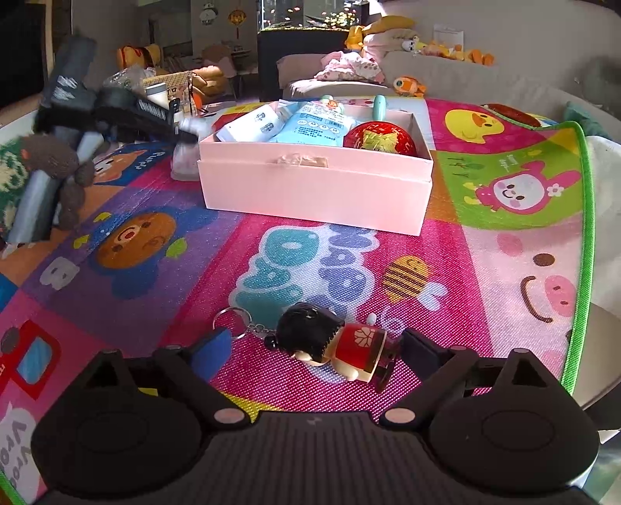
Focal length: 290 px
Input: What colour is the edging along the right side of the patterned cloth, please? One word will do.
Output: Green
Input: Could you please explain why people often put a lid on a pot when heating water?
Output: A lid keeps the heat in, so the water boils sooner and less energy is used.
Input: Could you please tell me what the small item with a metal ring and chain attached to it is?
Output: It is a keychain with a small doll-like figure.
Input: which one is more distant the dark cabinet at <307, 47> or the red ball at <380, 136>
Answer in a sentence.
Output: Comparing the dark cabinet at <307, 47> with the red ball at <380, 136>, the object at greater depth is the dark cabinet.
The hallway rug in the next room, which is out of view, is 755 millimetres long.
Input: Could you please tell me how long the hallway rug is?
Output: The hallway rug is 755 millimetres long.
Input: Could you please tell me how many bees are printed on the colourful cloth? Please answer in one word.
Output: One
